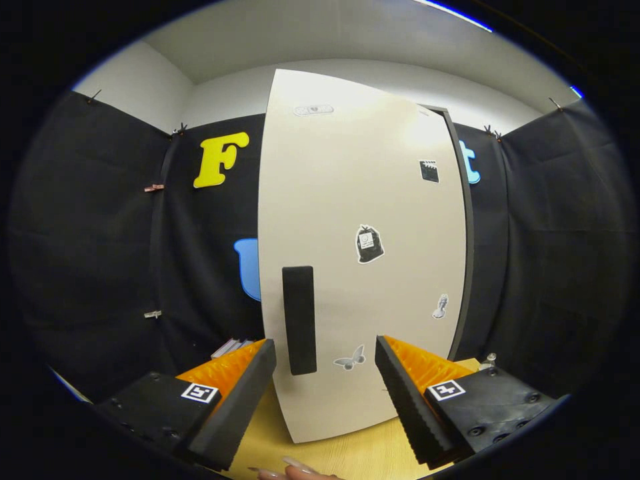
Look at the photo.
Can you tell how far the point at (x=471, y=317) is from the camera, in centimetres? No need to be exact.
90 cm.
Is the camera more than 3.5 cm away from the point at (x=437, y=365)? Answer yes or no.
Yes.
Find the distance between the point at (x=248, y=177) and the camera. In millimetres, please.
896 mm.
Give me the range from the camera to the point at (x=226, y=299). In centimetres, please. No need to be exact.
89 cm.
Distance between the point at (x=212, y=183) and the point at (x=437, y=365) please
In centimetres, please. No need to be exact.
106 cm.
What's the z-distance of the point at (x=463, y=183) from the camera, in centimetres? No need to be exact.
34 cm.
